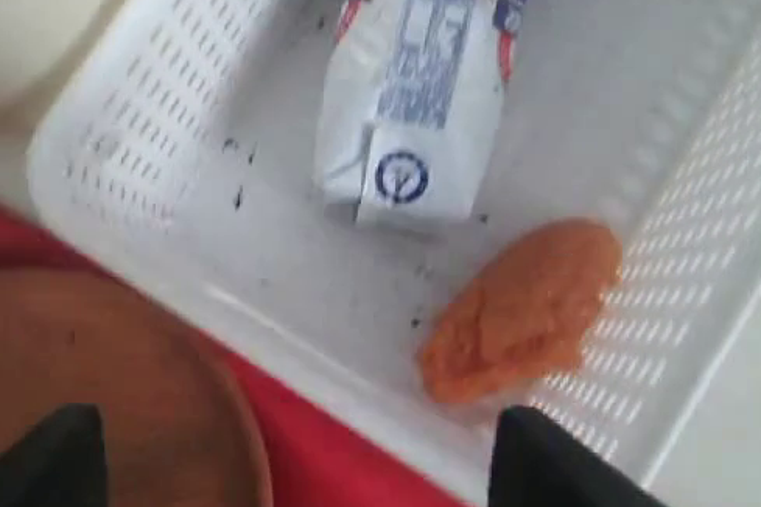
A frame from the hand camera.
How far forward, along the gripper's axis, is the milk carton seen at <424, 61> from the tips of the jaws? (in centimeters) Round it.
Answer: 10 cm.
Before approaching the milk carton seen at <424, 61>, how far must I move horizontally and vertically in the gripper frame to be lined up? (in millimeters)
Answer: 33 mm right / 49 mm up.
